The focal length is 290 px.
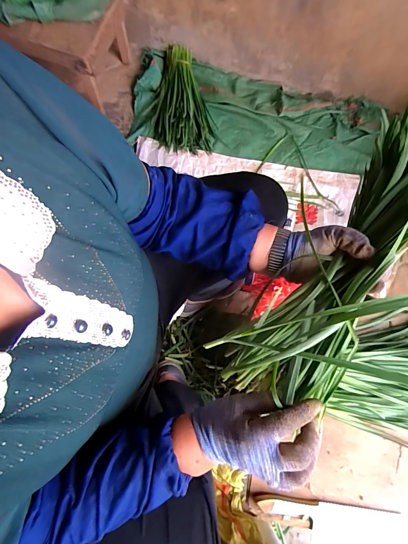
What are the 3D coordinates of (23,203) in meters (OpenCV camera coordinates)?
(-0.134, -0.051, 0.217)

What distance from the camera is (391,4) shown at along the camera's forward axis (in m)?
0.783

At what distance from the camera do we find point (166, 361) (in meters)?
0.819

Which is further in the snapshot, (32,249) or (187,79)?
(187,79)

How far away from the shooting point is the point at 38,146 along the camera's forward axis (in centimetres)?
22.5

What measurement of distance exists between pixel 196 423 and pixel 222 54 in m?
1.226

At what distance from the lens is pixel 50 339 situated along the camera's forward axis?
0.259m

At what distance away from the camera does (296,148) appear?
3.404ft

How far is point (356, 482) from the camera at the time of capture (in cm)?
57.0

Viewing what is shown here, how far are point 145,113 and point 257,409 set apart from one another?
107.0cm

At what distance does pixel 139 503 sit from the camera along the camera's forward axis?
330 mm

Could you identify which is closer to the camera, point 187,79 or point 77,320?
point 77,320

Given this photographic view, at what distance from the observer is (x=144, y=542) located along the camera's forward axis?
39.2 centimetres

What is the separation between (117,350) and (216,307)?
59.2 centimetres

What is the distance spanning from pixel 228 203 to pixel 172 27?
99.7 centimetres

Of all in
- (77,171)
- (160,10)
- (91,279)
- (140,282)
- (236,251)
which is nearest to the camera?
(77,171)

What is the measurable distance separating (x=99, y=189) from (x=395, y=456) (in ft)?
2.377

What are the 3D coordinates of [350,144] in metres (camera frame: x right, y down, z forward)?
(0.519, -0.450, 1.034)

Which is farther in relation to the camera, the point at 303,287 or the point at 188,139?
the point at 188,139

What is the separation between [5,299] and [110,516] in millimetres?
265

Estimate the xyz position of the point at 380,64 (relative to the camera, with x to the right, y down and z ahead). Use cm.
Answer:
(58.3, -68.5, 96.5)

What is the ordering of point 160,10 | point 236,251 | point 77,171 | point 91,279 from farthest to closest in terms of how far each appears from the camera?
point 160,10 → point 236,251 → point 91,279 → point 77,171

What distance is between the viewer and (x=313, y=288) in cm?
36.3
